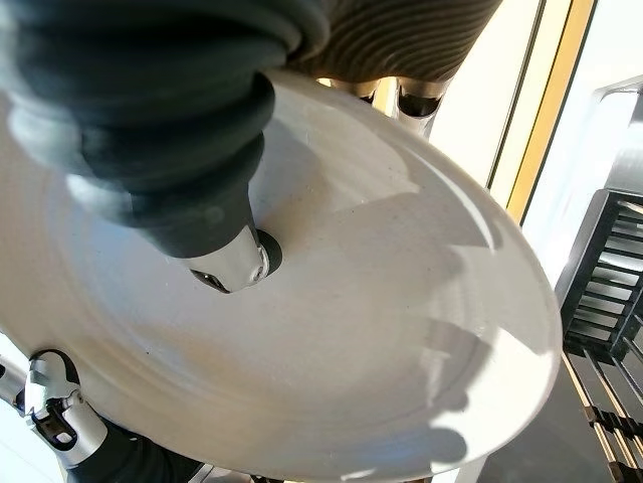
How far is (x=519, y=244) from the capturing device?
99 mm

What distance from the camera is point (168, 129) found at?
56mm

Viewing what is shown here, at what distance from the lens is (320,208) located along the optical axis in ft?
0.384

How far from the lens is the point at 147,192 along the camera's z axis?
64 millimetres

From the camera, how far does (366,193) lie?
109 millimetres

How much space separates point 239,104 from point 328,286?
94 millimetres

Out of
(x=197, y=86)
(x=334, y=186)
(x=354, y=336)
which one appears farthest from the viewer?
(x=354, y=336)

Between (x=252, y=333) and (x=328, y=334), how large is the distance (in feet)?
0.139

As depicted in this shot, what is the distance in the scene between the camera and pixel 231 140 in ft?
0.214

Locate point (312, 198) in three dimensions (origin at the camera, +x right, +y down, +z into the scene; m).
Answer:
(0.002, -0.021, 0.115)

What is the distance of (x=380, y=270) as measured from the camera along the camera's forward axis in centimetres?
12.9

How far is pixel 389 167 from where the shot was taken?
3.78 inches

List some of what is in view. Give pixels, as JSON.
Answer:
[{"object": "plate", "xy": [382, 332]}]

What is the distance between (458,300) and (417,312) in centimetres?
1.9

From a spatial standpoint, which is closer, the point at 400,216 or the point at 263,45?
the point at 263,45

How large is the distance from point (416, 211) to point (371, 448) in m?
0.133

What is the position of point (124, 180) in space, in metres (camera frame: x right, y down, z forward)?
(-0.035, -0.015, 0.061)

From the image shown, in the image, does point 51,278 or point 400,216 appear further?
point 51,278
